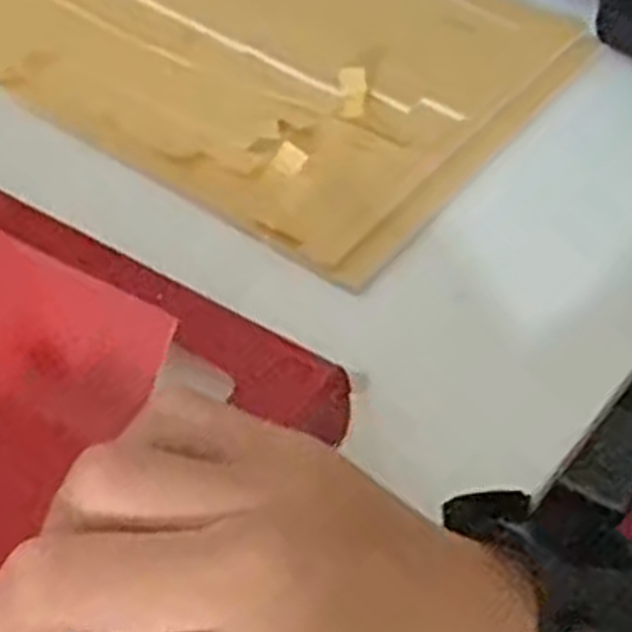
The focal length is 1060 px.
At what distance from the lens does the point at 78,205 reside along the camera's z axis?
362 millimetres

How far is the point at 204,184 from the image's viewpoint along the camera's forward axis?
1.176 ft

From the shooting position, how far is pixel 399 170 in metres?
0.377

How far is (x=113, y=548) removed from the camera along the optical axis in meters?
0.195

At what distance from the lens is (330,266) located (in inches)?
13.43

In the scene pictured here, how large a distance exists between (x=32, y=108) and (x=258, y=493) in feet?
0.749

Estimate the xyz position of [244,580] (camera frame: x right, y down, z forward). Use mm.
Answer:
(-13, 48, 193)

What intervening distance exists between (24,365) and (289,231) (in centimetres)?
10.6

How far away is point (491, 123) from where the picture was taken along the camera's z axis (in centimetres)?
39.6

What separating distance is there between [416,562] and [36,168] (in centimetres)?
21.4

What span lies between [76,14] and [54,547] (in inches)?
11.27

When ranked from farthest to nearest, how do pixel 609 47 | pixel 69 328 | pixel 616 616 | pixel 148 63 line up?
1. pixel 609 47
2. pixel 148 63
3. pixel 69 328
4. pixel 616 616

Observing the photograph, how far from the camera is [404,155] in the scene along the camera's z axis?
383mm

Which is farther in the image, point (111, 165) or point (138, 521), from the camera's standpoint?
point (111, 165)

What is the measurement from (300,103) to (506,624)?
22.6 centimetres

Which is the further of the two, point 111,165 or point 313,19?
point 313,19

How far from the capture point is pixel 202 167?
0.364 m

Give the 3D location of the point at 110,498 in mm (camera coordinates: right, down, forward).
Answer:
(-39, 35, 199)

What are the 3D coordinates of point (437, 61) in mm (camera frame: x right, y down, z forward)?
(48, -100, 420)

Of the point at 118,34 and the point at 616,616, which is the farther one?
the point at 118,34

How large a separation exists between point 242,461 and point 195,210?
0.157 meters

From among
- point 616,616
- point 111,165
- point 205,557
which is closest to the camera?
point 205,557

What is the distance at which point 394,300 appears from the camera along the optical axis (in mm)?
336
